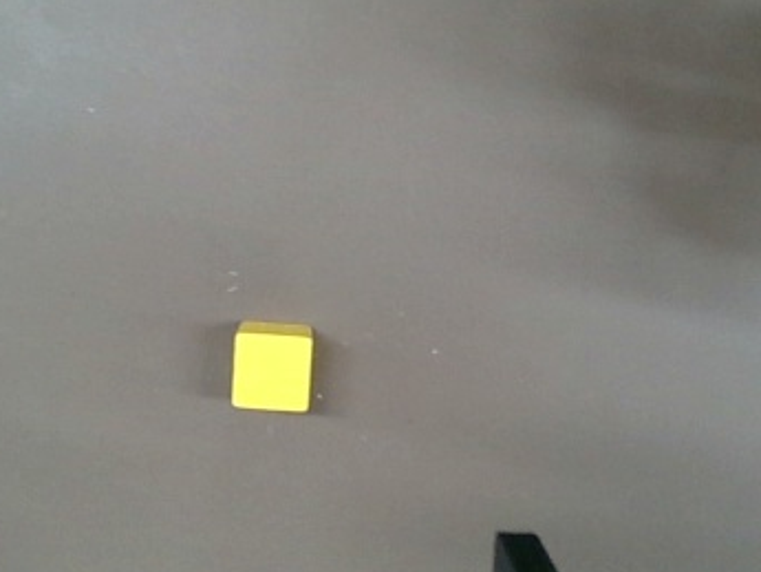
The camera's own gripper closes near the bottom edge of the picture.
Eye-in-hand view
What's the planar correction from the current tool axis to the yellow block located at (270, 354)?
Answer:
left: 0.010 m, down: 0.058 m
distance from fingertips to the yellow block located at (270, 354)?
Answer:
about 0.392 m
